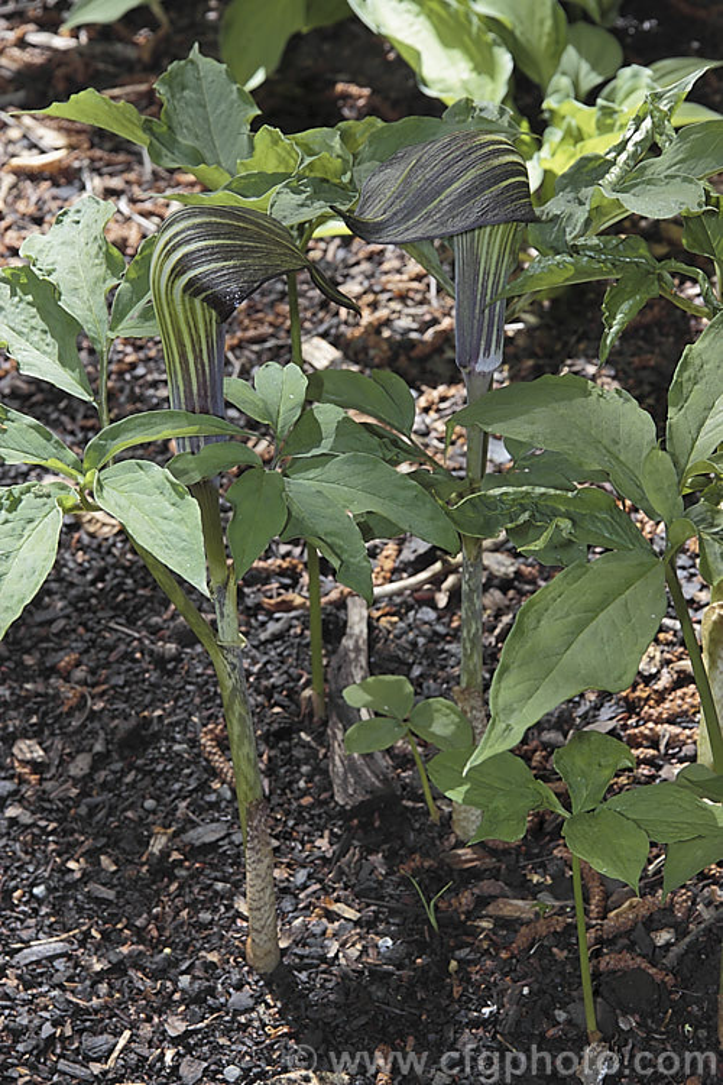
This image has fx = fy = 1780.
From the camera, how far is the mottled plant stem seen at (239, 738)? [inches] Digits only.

34.9

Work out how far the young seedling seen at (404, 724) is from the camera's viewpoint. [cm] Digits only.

95.2

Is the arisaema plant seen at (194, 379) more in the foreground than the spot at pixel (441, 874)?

yep

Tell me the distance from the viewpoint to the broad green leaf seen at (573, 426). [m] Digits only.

0.788

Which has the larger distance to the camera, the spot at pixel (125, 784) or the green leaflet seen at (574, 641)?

spot at pixel (125, 784)

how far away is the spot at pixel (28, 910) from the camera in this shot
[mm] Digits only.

1002

